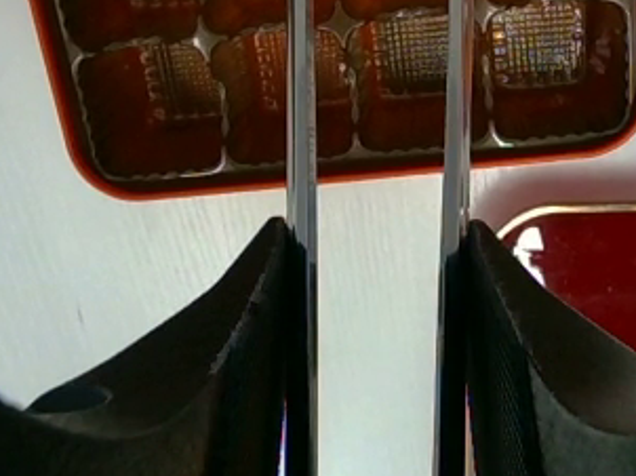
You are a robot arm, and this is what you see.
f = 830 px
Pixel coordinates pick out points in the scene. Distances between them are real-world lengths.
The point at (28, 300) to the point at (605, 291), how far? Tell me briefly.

Just about 23.7 cm.

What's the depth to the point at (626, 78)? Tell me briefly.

I'd say 24.0 cm.

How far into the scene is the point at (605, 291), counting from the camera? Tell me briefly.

About 32.5 cm from the camera.

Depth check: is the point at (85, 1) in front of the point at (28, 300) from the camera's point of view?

yes

